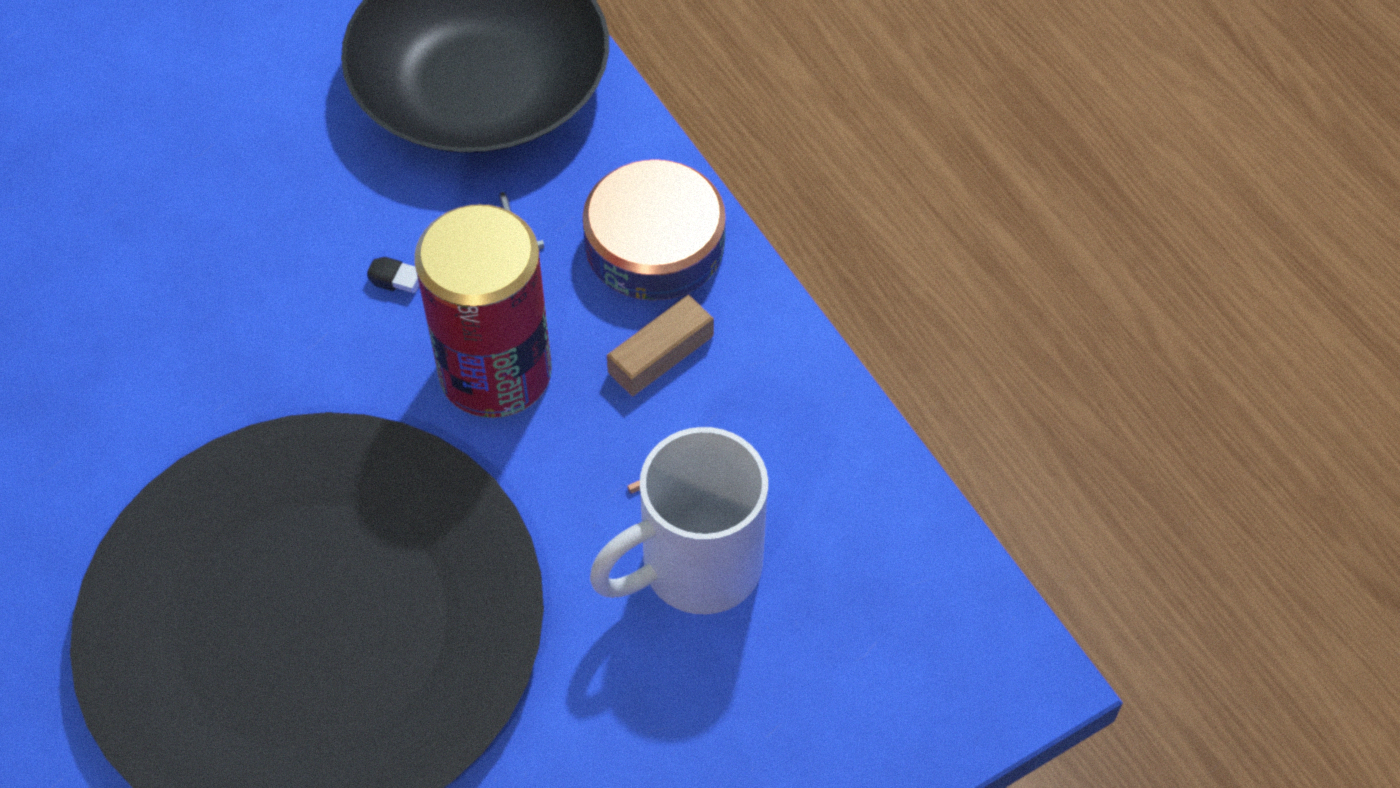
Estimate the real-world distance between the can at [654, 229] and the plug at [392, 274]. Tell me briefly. As the crow flies, the can at [654, 229] to the plug at [392, 274] is 15.8 cm.
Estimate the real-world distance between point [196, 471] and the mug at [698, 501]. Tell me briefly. As the crow flies, point [196, 471] to the mug at [698, 501] is 28.0 cm.
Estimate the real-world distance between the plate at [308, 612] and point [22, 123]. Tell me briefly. As the crow flies, the plate at [308, 612] to point [22, 123] is 40.5 cm.
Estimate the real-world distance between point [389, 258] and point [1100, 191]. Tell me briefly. As the crow flies, point [389, 258] to point [1100, 191] is 110.1 cm.
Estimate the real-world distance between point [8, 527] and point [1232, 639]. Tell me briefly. As the crow flies, point [8, 527] to point [1232, 639] is 114.0 cm.
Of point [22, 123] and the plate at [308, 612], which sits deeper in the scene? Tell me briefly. Of the two, point [22, 123] and the plate at [308, 612], the farther is point [22, 123].
